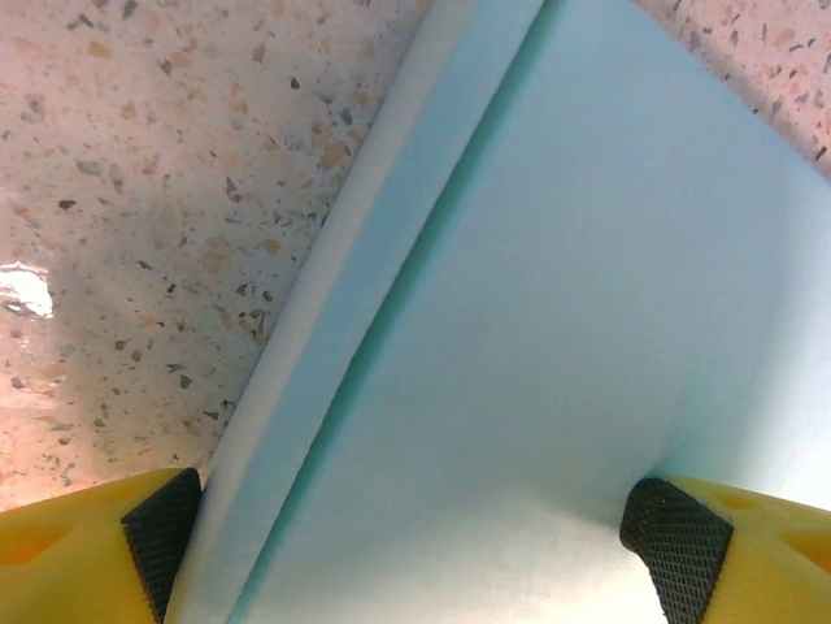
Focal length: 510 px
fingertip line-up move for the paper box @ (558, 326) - 2.4 centimetres to the right, then 3.0 centimetres up
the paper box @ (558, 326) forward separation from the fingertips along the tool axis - 1.1 centimetres
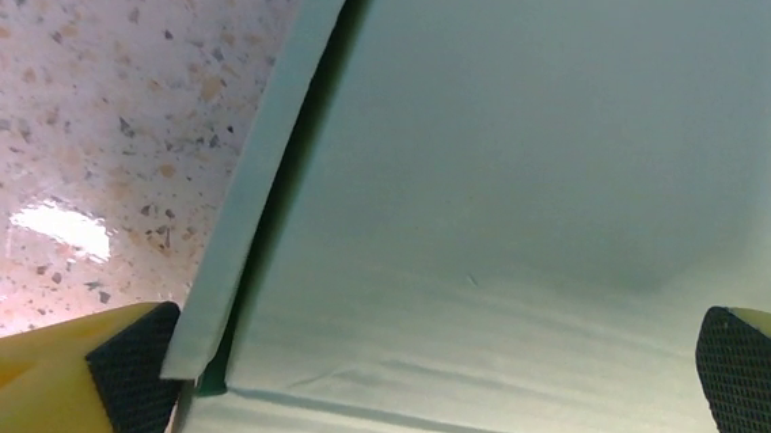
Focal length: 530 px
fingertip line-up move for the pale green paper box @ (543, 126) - 1.9 centimetres to the right, then 2.8 centimetres up
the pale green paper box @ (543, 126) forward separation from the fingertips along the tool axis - 2.6 centimetres
